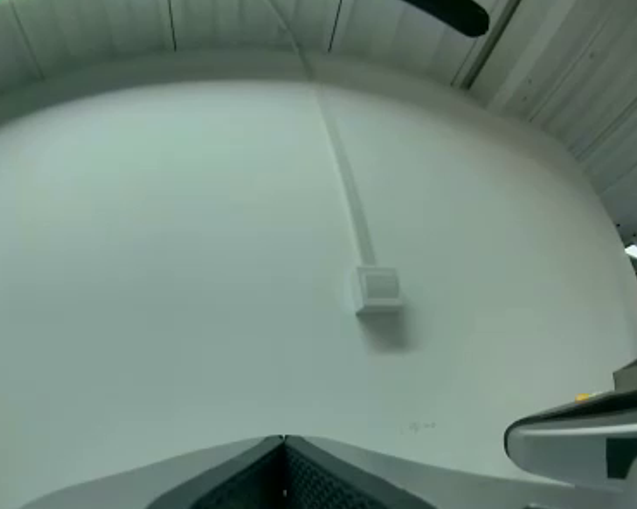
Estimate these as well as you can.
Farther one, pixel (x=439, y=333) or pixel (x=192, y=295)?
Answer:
pixel (x=439, y=333)
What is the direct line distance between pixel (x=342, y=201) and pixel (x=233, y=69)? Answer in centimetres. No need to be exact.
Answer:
76 centimetres
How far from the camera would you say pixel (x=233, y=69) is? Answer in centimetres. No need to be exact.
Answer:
92 centimetres
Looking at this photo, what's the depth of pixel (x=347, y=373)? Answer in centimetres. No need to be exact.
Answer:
43 centimetres
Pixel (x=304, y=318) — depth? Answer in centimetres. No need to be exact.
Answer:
47 centimetres
